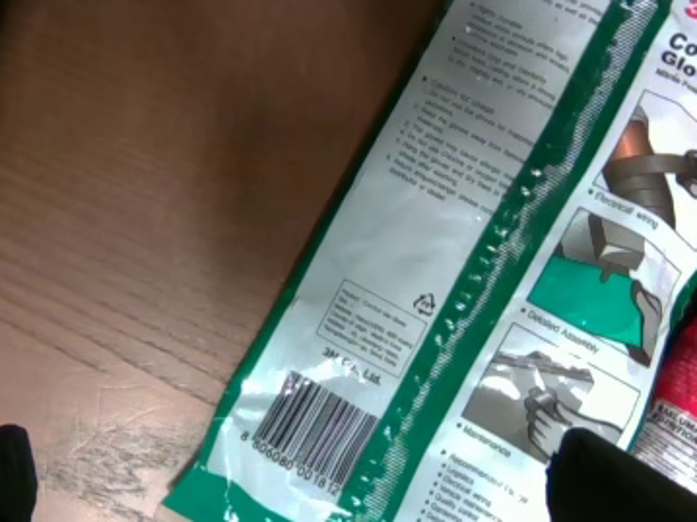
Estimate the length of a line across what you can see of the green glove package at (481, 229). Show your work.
Real span ≈ 12.5 cm
Opposite edges: (357, 162), (668, 329)
Span in pixels = √((668 − 357)² + (329 − 162)²) = 353 px
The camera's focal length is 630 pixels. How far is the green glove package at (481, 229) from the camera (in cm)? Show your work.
Depth = focal length × real span / span in pixels = 630 × 12.5 / 353 = 22.3 cm
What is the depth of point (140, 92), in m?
0.233
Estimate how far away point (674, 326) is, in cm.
22.7
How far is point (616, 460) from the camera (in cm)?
7.9
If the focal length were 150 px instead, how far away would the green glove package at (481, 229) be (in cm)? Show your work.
Depth = focal length × real span / span in pixels = 150 × 12.5 / 353 = 5.3 cm
